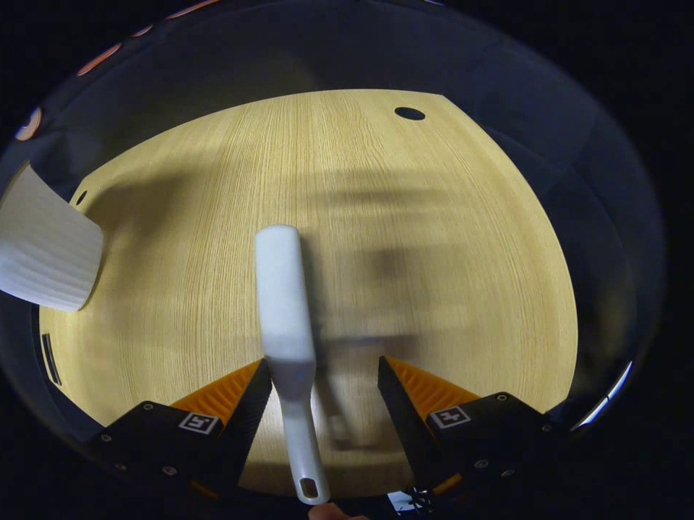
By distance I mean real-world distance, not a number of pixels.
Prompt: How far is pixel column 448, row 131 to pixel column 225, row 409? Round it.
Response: Roughly 47 centimeters.

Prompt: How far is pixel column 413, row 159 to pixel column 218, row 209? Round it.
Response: Roughly 26 centimeters.

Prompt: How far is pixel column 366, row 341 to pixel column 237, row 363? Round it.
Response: Roughly 12 centimeters.

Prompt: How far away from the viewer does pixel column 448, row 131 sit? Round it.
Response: Roughly 31 centimeters.

